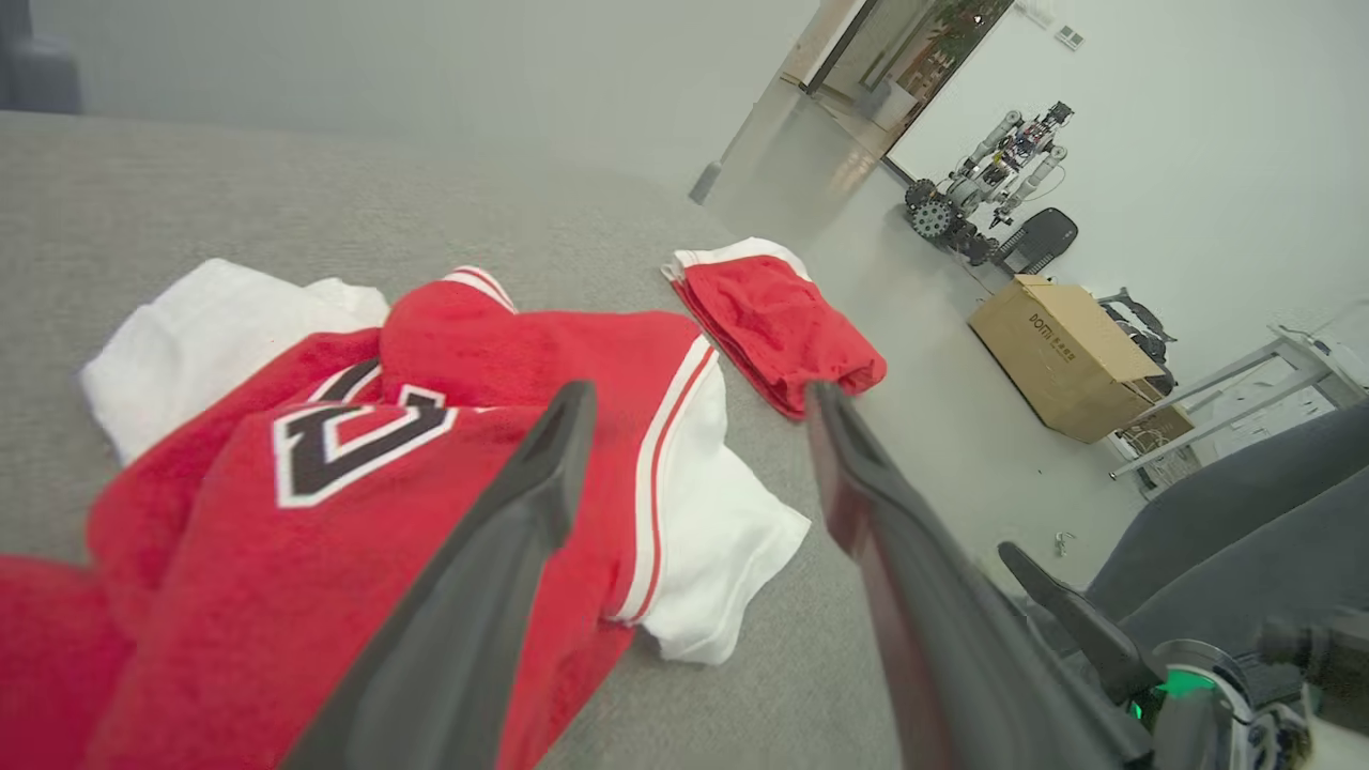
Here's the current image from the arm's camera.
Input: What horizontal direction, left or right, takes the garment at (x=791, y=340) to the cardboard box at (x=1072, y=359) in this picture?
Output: right
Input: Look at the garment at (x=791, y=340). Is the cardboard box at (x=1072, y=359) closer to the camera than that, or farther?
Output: farther
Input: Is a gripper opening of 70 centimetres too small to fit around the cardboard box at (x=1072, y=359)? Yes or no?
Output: no
